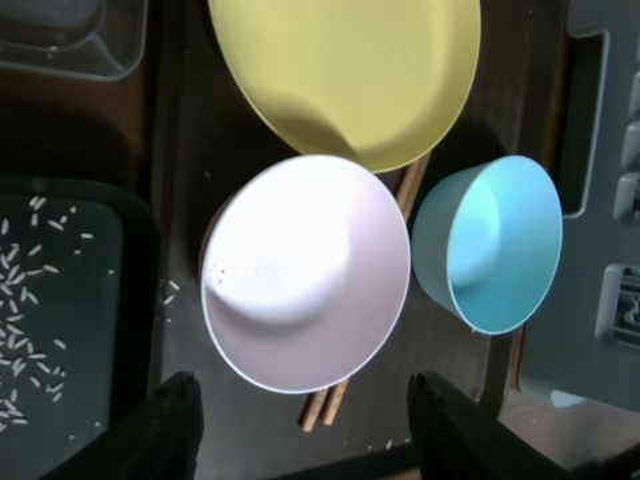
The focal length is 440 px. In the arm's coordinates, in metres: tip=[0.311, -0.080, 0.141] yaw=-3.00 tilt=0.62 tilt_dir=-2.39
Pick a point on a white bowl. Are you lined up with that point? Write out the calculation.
White bowl: pixel (306, 267)
Spot straight below the gripper: (155, 276)
Offset right in the picture ≈ 0.087 m
Offset up in the picture ≈ -0.001 m
Picture right, in the arm's axes = (cos(yaw), sin(yaw)) = (cos(-3.00), sin(-3.00)) = (-0.990, -0.141)
Picture up, in the arm's axes = (-sin(yaw), cos(yaw)) = (0.141, -0.990)
Move = offset right × picture right + offset up × picture up = 0.087 × (-0.990, -0.141) + (-0.001) × (0.141, -0.990) = (-0.086, -0.011) m
Target = tip + move = (0.311, -0.080) + (-0.086, -0.011) = (0.225, -0.091) m
Length of the move = √((-0.086)² + (-0.011)²) = 0.087 m
Lined up (within 0.02 m)? 0.087 ≥ 0.02, so no
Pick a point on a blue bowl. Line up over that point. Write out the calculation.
Blue bowl: pixel (487, 234)
Spot straight below the gripper: (155, 276)
Offset right in the picture ≈ 0.247 m
Offset up in the picture ≈ 0.013 m
Picture right, in the arm's axes = (cos(yaw), sin(yaw)) = (cos(-3.00), sin(-3.00)) = (-0.990, -0.141)
Picture up, in the arm's axes = (-sin(yaw), cos(yaw)) = (0.141, -0.990)
Move = offset right × picture right + offset up × picture up = 0.247 × (-0.990, -0.141) + 0.013 × (0.141, -0.990) = (-0.243, -0.048) m
Target = tip + move = (0.311, -0.080) + (-0.243, -0.048) = (0.068, -0.128) m
Length of the move = √((-0.243)² + (-0.048)²) = 0.248 m
Already lined up (within 0.02 m)? 0.248 ≥ 0.02, so no
